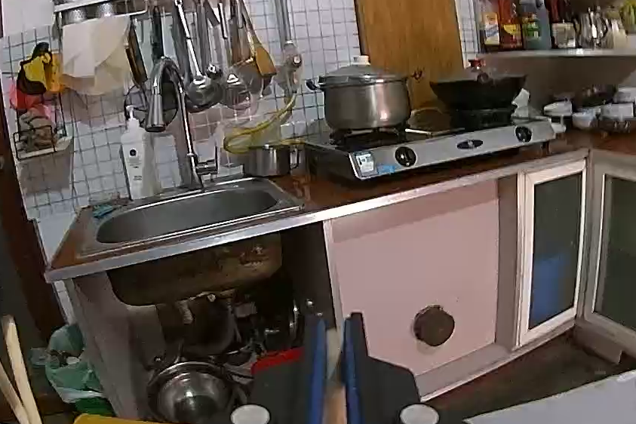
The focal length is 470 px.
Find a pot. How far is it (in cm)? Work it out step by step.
Location: (364, 96)
Endpoints: (324, 97), (408, 89)
Apparent size = √((408 - 324)² + (97 - 89)²) = 84 px
True size ≈ 22.9 cm
Depth = focal length × true size / apparent size = 470 × 22.9 / 84 = 128.1 cm
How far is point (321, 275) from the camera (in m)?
1.104
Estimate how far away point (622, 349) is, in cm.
128.4
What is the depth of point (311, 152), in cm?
136.5
